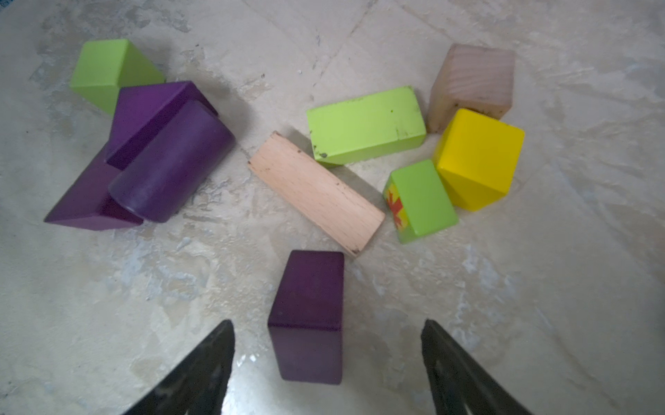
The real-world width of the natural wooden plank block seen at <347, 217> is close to 1 in.
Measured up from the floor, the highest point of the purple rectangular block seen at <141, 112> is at 1 in.
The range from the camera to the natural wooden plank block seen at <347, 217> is 5 in.
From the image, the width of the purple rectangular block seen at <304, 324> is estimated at 1 in.
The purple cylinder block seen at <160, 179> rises 1 in from the floor.
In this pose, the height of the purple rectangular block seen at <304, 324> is 1 in.
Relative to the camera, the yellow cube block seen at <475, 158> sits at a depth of 4 in.
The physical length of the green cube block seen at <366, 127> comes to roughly 2 in.
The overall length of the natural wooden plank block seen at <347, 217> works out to 3 in.
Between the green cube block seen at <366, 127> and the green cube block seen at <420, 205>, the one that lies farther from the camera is the green cube block seen at <366, 127>.
